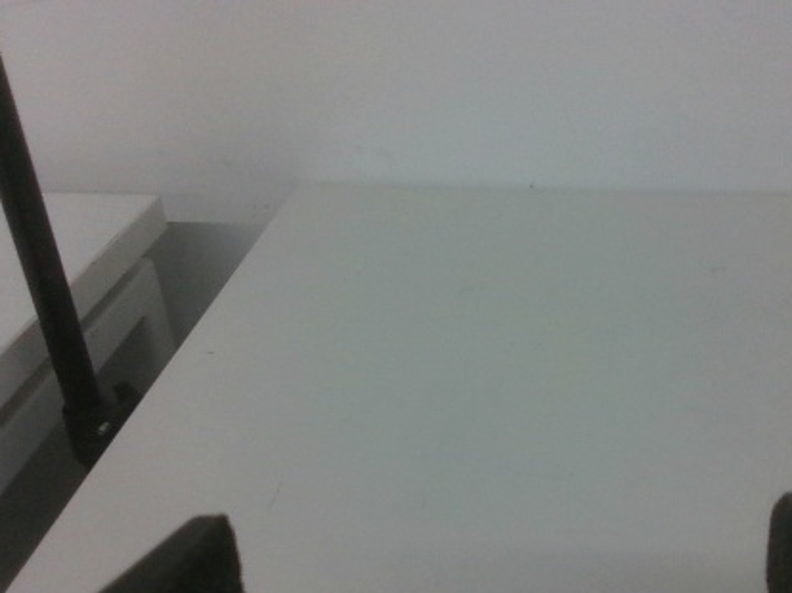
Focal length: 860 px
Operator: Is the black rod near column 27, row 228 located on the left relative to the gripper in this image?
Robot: Yes
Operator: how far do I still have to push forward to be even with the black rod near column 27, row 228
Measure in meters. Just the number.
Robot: 0.327
